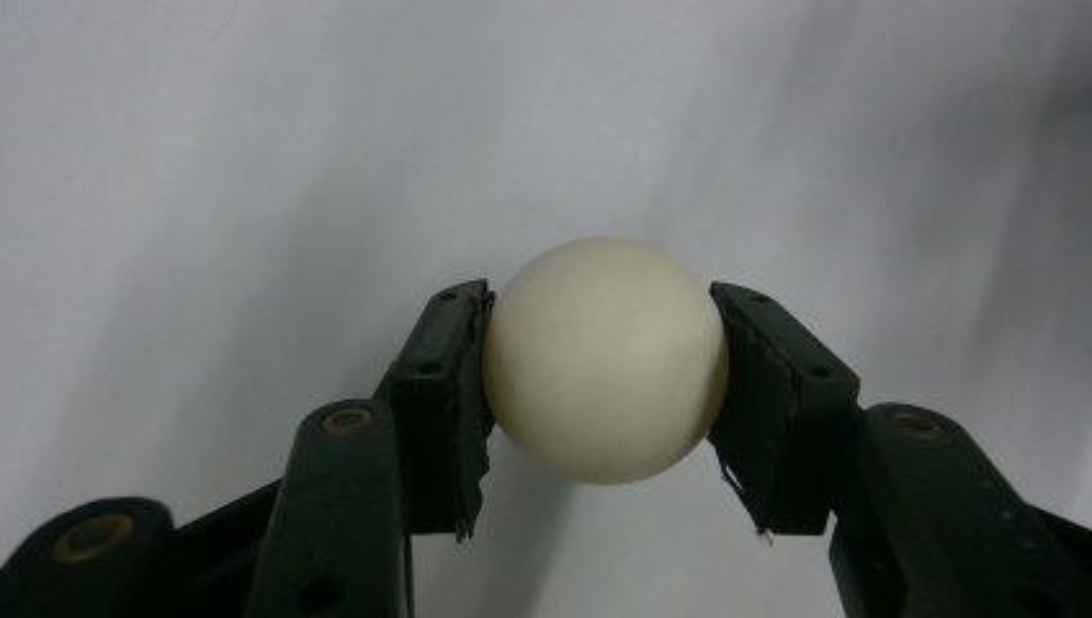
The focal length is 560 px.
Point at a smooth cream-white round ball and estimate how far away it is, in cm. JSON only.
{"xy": [603, 356], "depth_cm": 6.9}
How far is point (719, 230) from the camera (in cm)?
15.1
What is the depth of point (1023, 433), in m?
0.152
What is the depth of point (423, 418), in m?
0.065
